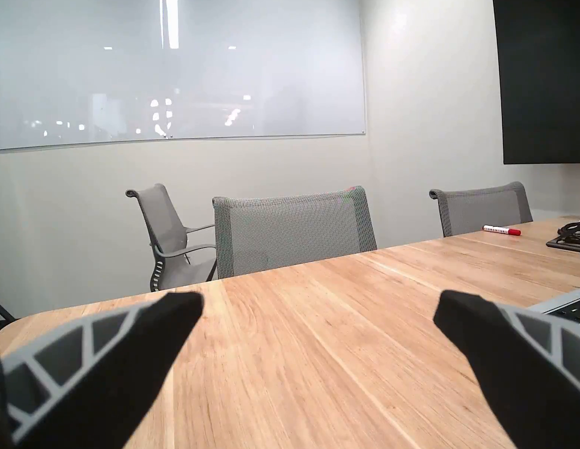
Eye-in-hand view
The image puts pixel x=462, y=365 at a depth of 40cm.
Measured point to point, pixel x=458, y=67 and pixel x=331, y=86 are 108cm apart.
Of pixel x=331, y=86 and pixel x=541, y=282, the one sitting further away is pixel x=331, y=86.
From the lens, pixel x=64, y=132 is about 221cm away.
